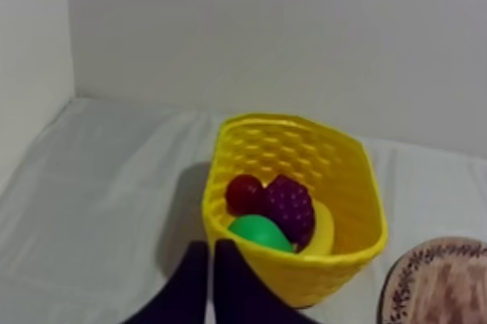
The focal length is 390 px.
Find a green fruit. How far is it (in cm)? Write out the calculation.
Location: (253, 226)
Edge pixels: (235, 220), (288, 240)
Size in the image = √((288 - 235)² + (240 - 220)²) = 57 px
Actual size ≈ 6.3 cm
Distance from the camera = focal length · actual size / size in the image = 390 · 6.3 / 57 = 43.1 cm
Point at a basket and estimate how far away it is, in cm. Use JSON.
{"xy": [271, 144], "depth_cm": 53.8}
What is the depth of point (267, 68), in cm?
66.5
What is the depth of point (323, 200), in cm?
52.4
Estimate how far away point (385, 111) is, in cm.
66.1
